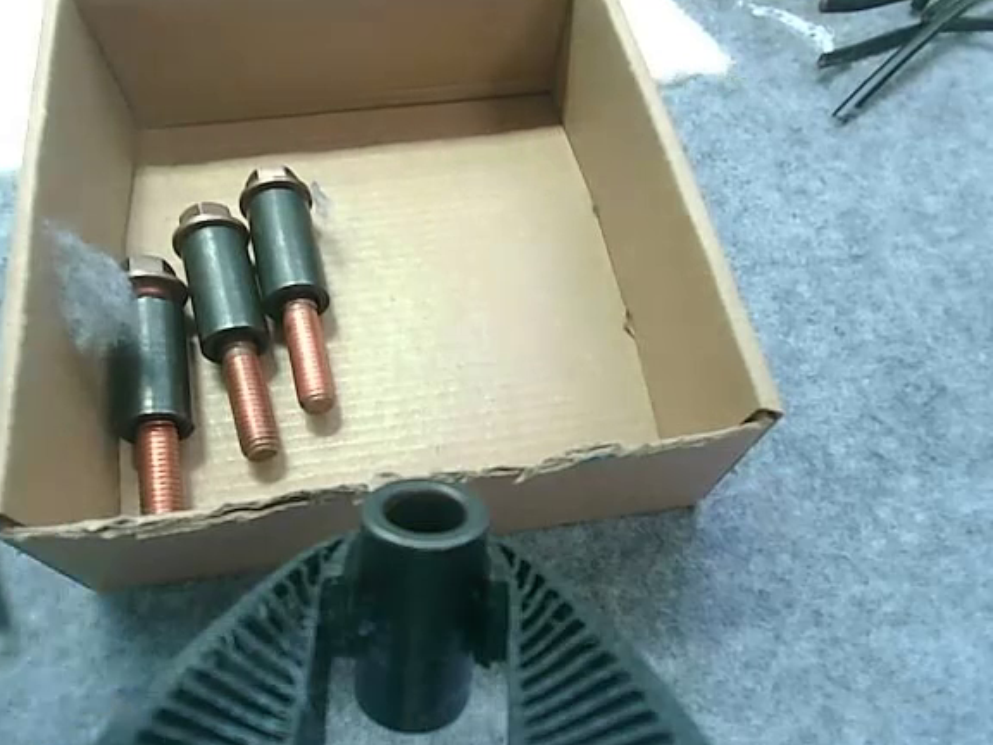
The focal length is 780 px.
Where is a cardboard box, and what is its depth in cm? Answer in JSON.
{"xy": [542, 344], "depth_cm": 22.0}
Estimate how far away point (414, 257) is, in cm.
23.2
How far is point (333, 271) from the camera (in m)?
0.23
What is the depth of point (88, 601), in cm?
18.2
